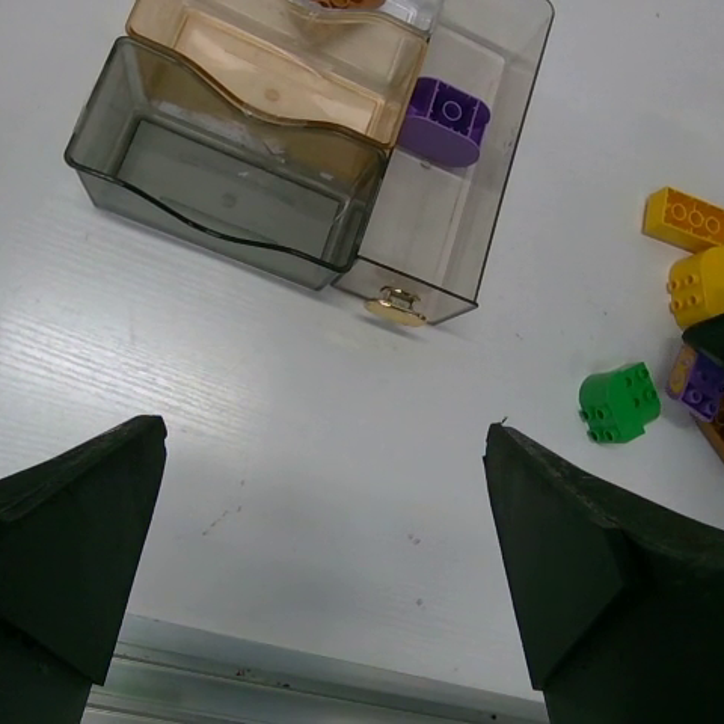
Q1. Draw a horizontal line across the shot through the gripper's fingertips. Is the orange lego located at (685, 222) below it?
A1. no

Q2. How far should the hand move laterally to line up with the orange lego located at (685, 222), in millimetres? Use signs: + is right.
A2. +266

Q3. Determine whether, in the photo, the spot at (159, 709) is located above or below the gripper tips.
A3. below

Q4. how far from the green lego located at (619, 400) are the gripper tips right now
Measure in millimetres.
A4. 322

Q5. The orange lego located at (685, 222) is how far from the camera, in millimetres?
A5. 453

